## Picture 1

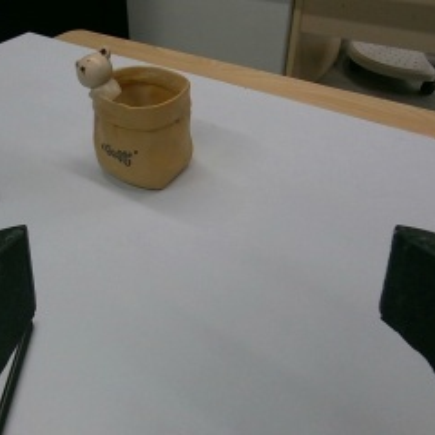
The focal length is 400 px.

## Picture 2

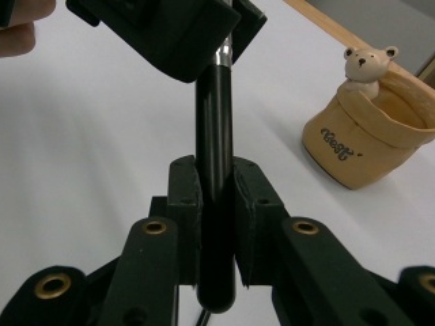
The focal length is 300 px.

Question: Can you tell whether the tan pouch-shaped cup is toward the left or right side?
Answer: right

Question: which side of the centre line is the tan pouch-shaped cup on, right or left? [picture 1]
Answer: left

